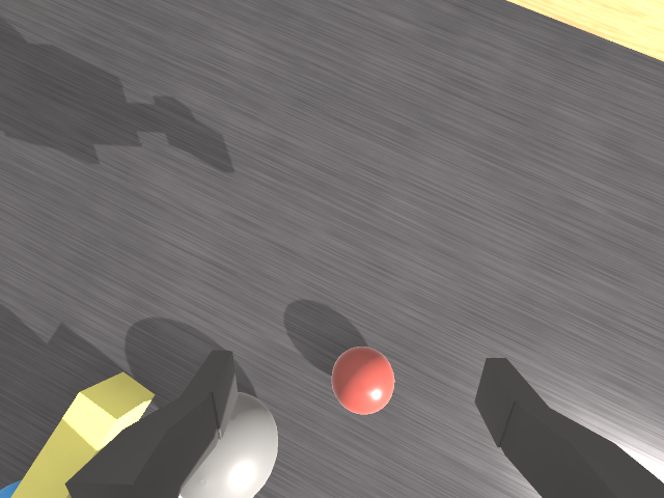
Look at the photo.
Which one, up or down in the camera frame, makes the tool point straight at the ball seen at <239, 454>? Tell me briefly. Needs to go down.
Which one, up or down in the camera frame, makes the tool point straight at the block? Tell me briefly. Needs to go down.
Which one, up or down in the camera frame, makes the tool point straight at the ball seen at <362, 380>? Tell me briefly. Needs to go down.
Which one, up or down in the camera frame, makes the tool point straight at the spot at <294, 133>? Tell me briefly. Needs to go up.
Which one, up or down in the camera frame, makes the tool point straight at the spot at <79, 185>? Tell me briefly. Needs to go up.
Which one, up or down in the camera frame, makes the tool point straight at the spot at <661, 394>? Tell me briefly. Needs to go down.
